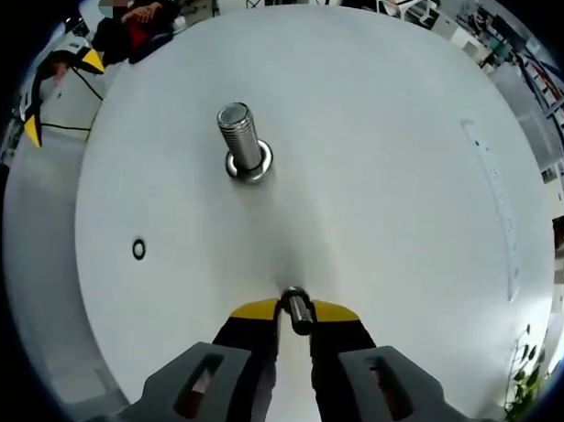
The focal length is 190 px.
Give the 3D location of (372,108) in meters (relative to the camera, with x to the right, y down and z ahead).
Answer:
(0.097, -0.112, 0.173)

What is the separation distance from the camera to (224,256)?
0.459 feet

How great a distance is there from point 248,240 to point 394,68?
1.028 ft

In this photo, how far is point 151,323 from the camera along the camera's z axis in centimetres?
12.6

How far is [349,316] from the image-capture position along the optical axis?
0.267 ft

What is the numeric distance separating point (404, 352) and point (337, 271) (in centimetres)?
11.1

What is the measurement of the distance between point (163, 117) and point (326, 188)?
19.7 centimetres

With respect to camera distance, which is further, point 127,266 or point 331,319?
point 127,266

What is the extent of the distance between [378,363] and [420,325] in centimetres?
12.7

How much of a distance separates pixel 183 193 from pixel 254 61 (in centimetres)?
18.8

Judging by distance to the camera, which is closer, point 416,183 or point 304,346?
point 304,346

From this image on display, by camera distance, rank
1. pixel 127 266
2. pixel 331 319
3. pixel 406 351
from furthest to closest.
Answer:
pixel 127 266
pixel 406 351
pixel 331 319

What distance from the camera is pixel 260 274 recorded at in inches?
5.38

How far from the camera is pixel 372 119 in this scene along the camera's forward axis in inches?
6.64

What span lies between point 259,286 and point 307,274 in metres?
0.037

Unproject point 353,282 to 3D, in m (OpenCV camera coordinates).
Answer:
(0.054, 0.054, 0.133)

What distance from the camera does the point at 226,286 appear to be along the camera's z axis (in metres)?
0.135

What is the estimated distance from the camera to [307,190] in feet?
0.494

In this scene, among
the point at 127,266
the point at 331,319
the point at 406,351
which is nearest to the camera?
the point at 331,319

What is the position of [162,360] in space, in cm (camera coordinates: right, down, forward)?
(-11.5, 14.0, 11.7)

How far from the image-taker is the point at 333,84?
18.1cm

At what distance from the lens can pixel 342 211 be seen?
146 millimetres
